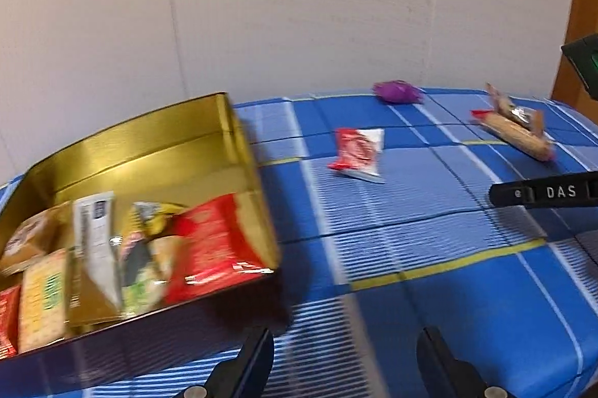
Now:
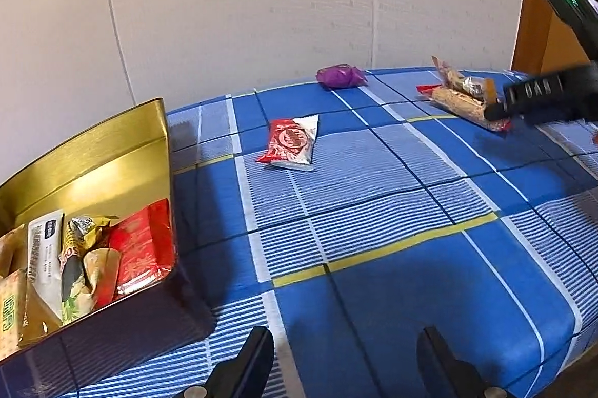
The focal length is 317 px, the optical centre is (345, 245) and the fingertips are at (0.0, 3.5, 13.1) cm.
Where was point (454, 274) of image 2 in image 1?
[510, 291]
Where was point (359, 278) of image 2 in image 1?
[431, 288]
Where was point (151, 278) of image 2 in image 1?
[229, 272]
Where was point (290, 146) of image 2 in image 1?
[360, 156]
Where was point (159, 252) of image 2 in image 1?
[237, 246]
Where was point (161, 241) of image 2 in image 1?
[237, 235]
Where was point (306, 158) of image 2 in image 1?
[374, 170]
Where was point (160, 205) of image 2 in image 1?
[225, 199]
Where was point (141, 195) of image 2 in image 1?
[202, 187]
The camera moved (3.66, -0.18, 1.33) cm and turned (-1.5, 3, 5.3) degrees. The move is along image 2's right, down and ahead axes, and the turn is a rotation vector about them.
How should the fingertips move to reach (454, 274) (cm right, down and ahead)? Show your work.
Match in image 1: (510, 291)
Lens distortion: too large to triangulate
Depth ≈ 17.9 cm
Right of the camera ≈ 6.4 cm
Down from the camera ≈ 1.7 cm
Offset = (right, down, depth) - fingertips = (6.4, 1.7, 17.9) - (0.0, 3.5, 13.1) = (6.4, -1.8, 4.8) cm
If I closed now, would that point be between the fingertips? no
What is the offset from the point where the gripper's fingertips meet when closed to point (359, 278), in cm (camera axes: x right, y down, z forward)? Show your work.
Match in image 1: (431, 288)
Lens distortion: small
Without the rotation = (431, 288) rotated by (1.5, -3, -5.3) degrees = (416, 272)
Disparity in x = 416 - 359 = 57 px
Pixels from centre = 416 - 345 = 71 px
Depth = (focal length * move right - pixels from centre * move ahead) / disparity = (317 * 3.66 - 71 * 1.33) / 57 = (1160.22 - 94.43) / 57 = 1065.79 / 57 = 18.7 cm
Right of the camera = (x - centre x) * depth / focal length = (359 - 345) * 18.7 / 317 = 0.8 cm
Down from the camera = (y - centre y) * depth / focal length = (278 - 245) * 18.7 / 317 = 1.9 cm
Offset = (right, down, depth) - fingertips = (0.8, 1.9, 18.7) - (0.0, 3.5, 13.1) = (0.8, -1.6, 5.6) cm
If I closed now, would that point be between the fingertips? no
